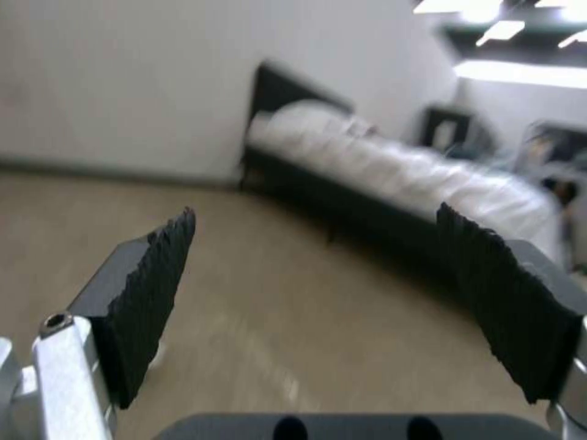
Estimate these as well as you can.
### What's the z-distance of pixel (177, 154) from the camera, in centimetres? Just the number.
214.9

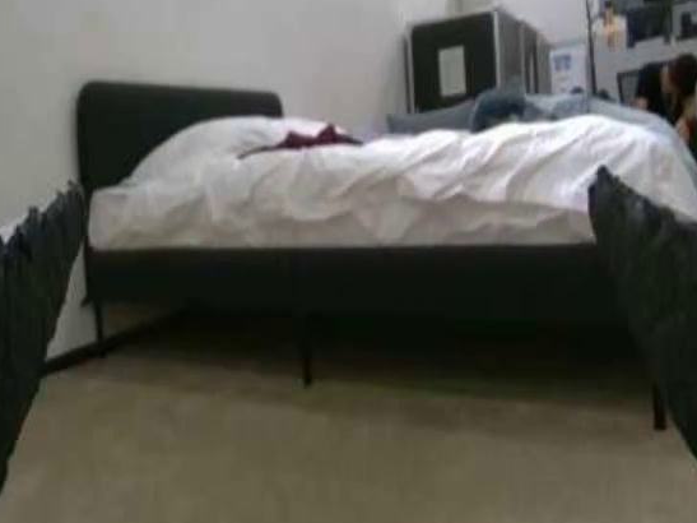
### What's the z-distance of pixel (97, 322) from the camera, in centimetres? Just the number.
247.0

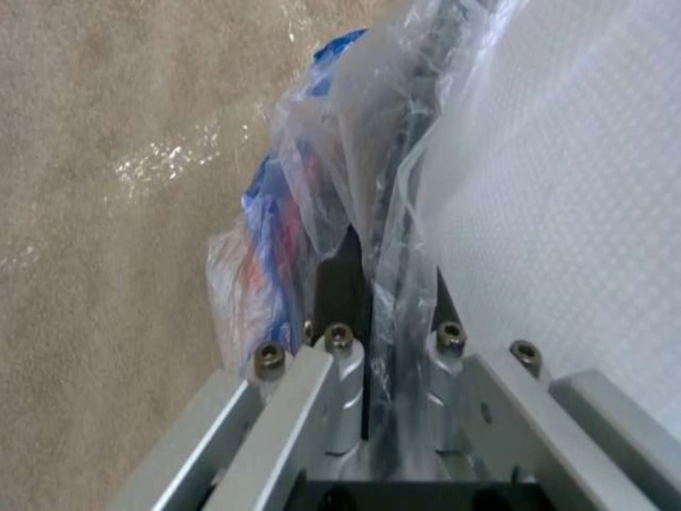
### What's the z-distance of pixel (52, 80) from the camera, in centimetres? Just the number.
37.9

